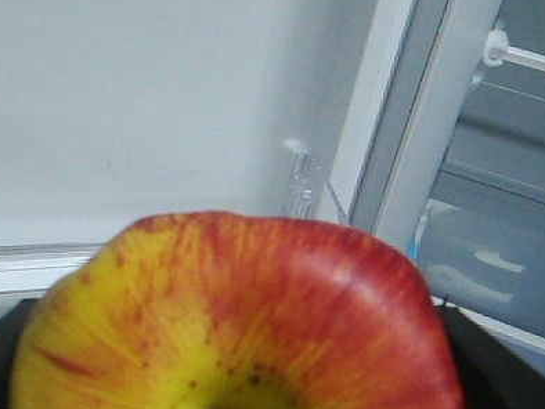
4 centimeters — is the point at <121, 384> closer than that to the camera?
no
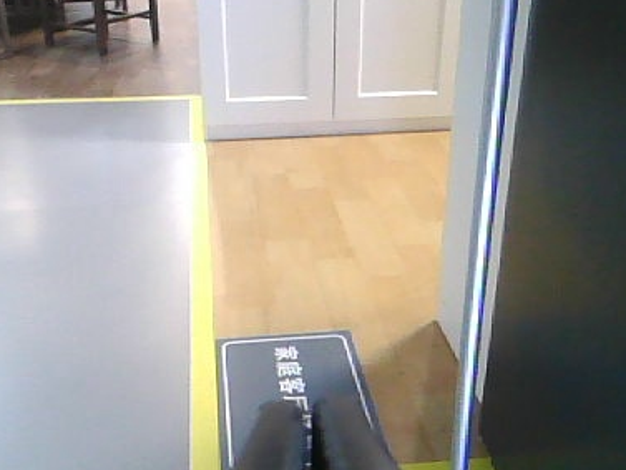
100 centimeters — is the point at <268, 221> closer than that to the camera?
no
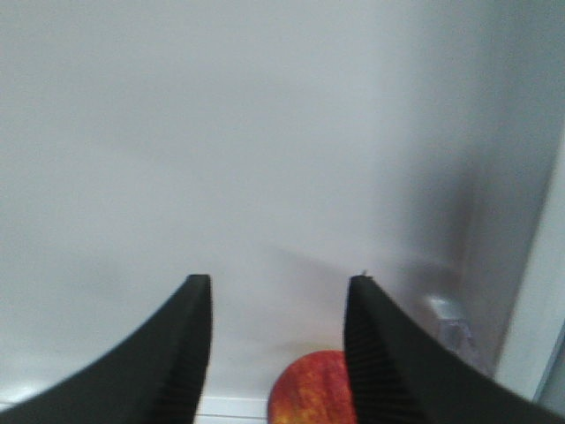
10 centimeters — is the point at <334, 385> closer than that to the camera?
no
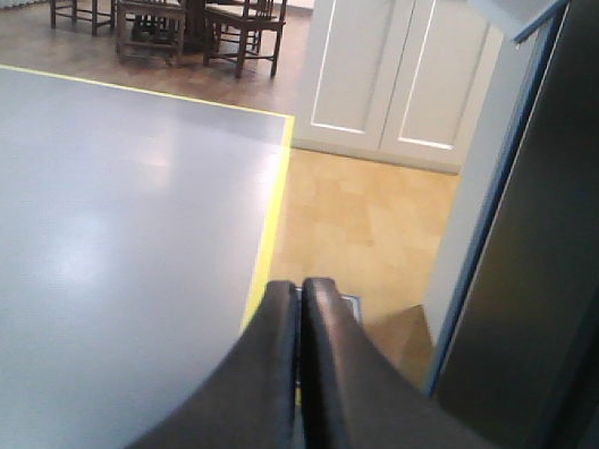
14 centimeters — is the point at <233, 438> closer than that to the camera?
yes
